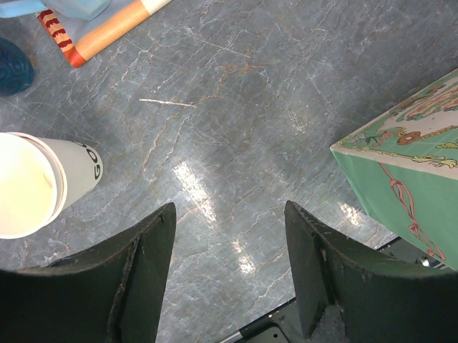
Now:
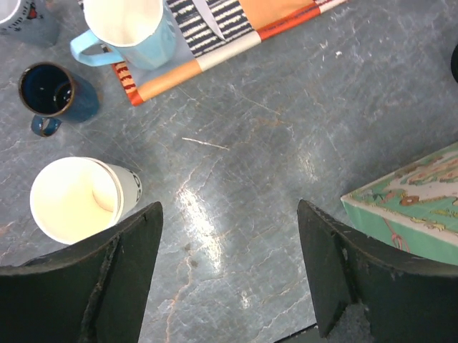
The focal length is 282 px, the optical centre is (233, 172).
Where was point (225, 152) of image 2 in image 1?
[192, 110]
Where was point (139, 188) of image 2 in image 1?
[96, 163]
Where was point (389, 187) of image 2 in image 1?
[384, 127]
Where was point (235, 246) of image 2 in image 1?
[217, 216]
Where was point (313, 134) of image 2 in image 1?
[291, 77]
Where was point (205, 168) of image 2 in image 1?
[170, 132]
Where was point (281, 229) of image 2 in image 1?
[266, 191]
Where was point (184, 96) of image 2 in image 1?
[134, 48]
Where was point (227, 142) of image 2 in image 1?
[193, 98]
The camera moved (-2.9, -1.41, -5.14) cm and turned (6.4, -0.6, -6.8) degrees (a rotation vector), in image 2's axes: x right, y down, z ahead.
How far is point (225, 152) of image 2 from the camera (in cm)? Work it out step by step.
In image 1: (192, 110)
Lens distortion: small
Without the rotation = (192, 110) rotated by (-6.4, 0.6, 6.8) degrees = (201, 138)
Disparity in x = 201 - 225 = -24 px
Pixels from centre = 201 - 233 = -32 px
Depth = (focal length * move right - pixels from centre * move ahead) / disparity = (282 * (-2.9) - (-32) * (-5.14)) / (-24) = (-817.8 - 164.48) / (-24) = -982.28 / (-24) = 40.9 cm
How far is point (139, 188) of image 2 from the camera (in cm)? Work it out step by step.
In image 1: (96, 163)
Lens distortion: small
Without the rotation = (96, 163) rotated by (-6.4, 0.6, 6.8) degrees = (100, 179)
Disparity in x = 100 - 139 = -39 px
Pixels from centre = 100 - 233 = -133 px
Depth = (focal length * move right - pixels from centre * move ahead) / disparity = (282 * (-2.9) - (-133) * (-5.14)) / (-39) = (-817.8 - 683.62) / (-39) = -1501.42 / (-39) = 38.5 cm
